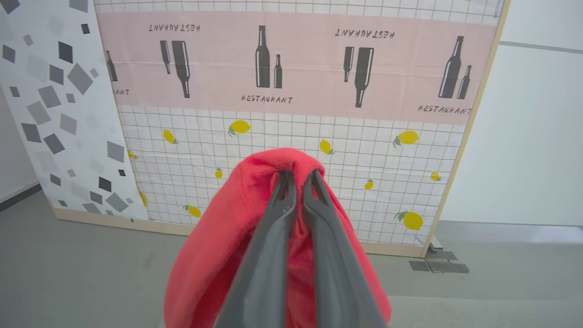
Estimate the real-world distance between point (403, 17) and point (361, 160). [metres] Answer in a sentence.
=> As the crow flies, point (403, 17) to point (361, 160) is 0.46 m.
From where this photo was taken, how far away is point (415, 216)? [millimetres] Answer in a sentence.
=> The depth of point (415, 216) is 871 mm.
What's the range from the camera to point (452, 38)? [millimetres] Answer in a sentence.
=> The distance between the lens and point (452, 38) is 636 mm.
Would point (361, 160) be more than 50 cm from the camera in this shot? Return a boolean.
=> True
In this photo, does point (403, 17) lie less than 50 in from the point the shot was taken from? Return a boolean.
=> True
